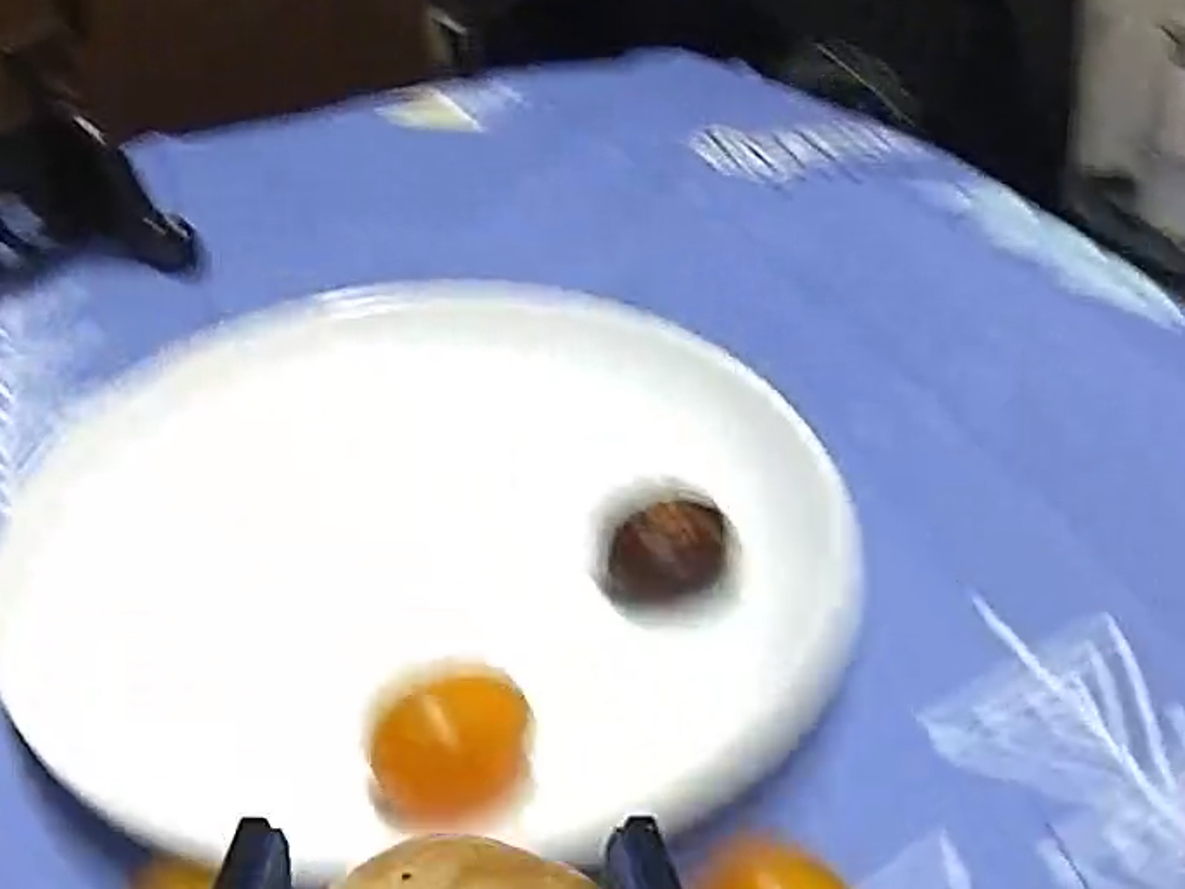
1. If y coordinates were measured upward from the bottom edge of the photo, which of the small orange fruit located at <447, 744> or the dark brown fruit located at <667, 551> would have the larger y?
the dark brown fruit
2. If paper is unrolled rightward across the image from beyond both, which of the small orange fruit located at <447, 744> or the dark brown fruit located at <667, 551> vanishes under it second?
the dark brown fruit
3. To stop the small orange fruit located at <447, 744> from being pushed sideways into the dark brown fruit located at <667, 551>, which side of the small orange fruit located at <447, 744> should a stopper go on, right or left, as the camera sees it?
right
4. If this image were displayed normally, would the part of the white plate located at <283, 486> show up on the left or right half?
left
